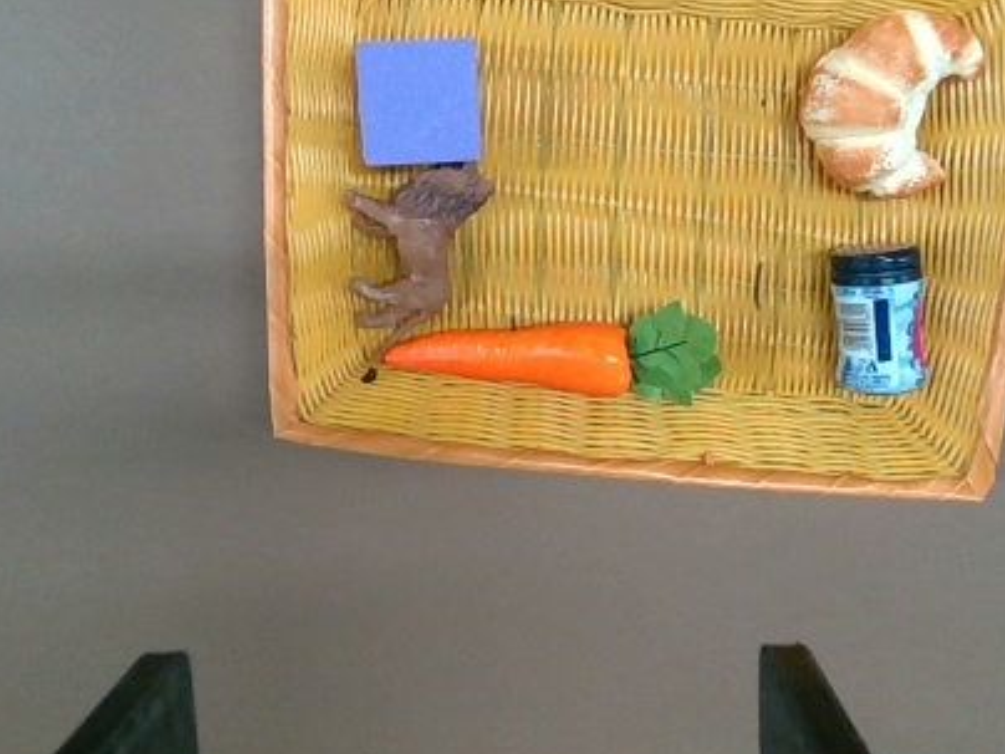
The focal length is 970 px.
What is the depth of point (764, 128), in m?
0.54
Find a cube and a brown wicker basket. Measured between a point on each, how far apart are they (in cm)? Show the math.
Cube: at (419, 83), depth ≈ 48.0 cm
Brown wicker basket: at (650, 46), depth ≈ 53.4 cm
Offset across the image ≈ 12.6 cm
Depth offset = 53.4 - 48.0 = 5.4 cm
Distance = √(offset across the image² + depth offset²) = √(12.6² + 5.4²) = 13.7 cm
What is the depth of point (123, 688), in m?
0.14
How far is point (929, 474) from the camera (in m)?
0.52
